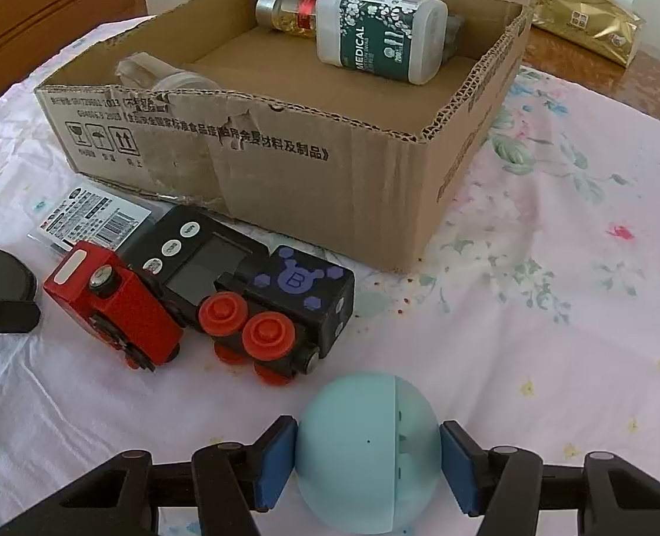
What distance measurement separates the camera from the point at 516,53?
0.254 m

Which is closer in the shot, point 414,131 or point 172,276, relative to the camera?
point 172,276

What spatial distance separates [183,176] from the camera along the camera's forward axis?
0.698 ft

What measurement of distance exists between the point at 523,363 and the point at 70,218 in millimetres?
258

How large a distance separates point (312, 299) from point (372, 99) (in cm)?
16.8

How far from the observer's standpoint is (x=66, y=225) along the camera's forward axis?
0.229 metres

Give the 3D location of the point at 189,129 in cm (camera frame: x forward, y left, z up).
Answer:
(18.4, 6.3, 6.3)

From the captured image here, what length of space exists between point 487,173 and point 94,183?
0.836 ft

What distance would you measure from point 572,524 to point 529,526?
0.106 meters

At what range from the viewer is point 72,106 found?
0.210 m

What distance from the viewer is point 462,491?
0.323ft

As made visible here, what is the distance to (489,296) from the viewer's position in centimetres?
19.2

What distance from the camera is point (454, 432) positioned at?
0.116 metres

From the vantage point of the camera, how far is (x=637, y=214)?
0.225 metres

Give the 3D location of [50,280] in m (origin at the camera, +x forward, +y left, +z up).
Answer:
(0.158, 0.119, -0.001)

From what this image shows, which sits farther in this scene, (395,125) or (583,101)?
(583,101)

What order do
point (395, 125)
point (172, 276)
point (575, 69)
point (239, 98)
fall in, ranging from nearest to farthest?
point (239, 98)
point (172, 276)
point (395, 125)
point (575, 69)

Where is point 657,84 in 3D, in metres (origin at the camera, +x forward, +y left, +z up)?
(0.360, -0.358, 0.226)

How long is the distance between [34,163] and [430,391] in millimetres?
338

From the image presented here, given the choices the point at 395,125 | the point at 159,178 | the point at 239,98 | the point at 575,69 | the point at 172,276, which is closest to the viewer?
the point at 239,98

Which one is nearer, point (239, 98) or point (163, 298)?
point (239, 98)

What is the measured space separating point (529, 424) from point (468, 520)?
4.7 cm

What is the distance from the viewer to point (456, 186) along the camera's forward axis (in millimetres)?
219
